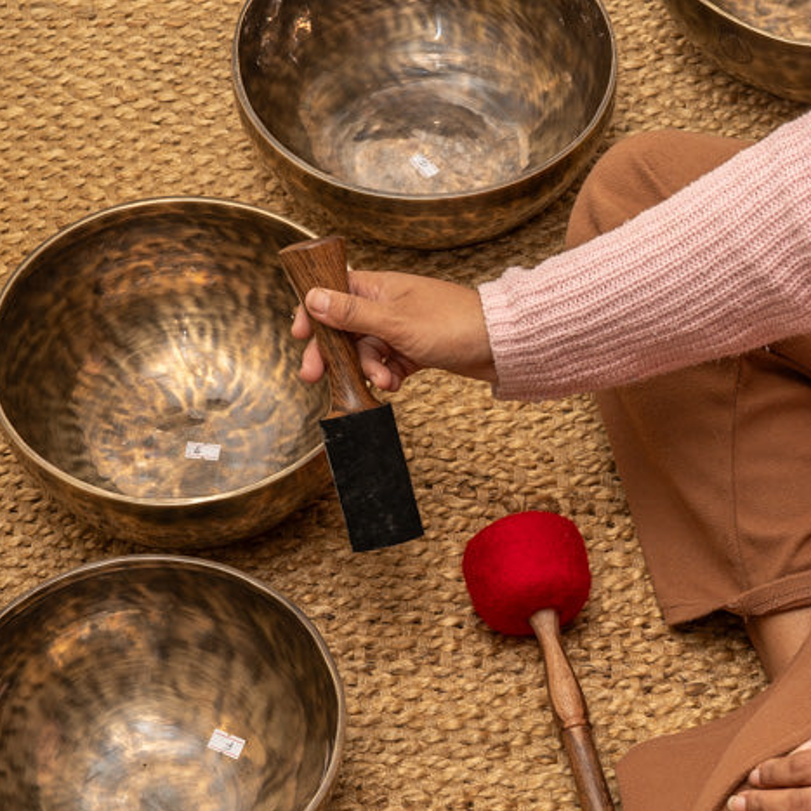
- What's the distance from my viewpoint to the red felt mallet at (540, 605)? Round it.
- 2.0 metres
- Is the red felt ball at (527, 570) more than 0.11 metres wide, edge to edge?
- no
